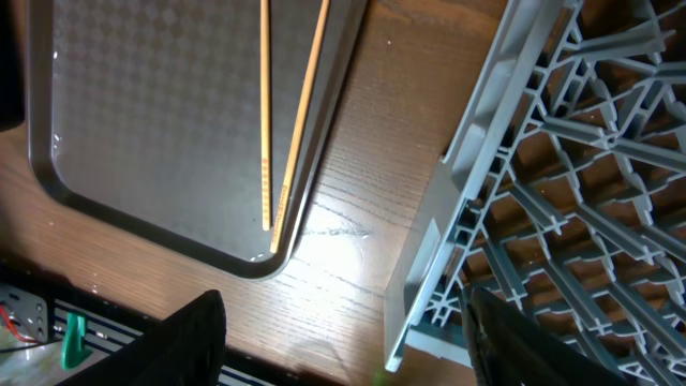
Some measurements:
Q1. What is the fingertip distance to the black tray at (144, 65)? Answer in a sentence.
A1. Right now, the black tray at (144, 65) is 33.2cm from the gripper tips.

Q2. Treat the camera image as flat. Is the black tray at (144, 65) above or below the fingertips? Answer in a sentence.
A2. In the camera image, the black tray at (144, 65) is above the fingertips.

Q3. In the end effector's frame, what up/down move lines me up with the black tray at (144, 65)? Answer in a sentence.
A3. In the gripper's own frame, the vertical correction needed to align with the black tray at (144, 65) is 4.4cm up.

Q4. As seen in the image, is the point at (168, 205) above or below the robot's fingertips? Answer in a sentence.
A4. The point at (168, 205) appears above the robot's fingertips in the image.

